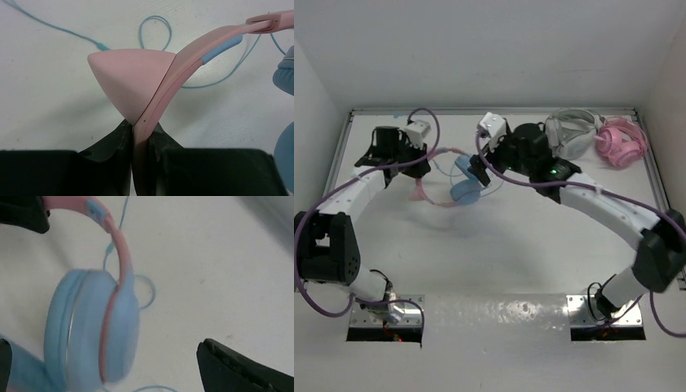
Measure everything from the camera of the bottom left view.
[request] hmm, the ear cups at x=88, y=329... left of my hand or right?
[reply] left
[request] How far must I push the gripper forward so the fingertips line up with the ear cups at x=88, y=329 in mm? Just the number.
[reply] 49
